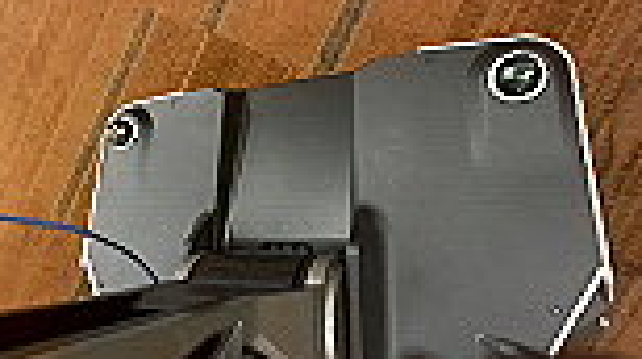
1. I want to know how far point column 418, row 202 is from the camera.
Looking through the camera, point column 418, row 202 is about 16.2 inches away.
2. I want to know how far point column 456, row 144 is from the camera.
Looking through the camera, point column 456, row 144 is about 16.3 inches away.
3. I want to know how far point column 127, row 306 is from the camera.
Looking through the camera, point column 127, row 306 is about 9.9 inches away.
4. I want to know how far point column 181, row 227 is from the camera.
Looking through the camera, point column 181, row 227 is about 19.8 inches away.
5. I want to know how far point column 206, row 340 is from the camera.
Looking through the camera, point column 206, row 340 is about 8.0 inches away.
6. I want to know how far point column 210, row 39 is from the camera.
Looking through the camera, point column 210, row 39 is about 34.7 inches away.
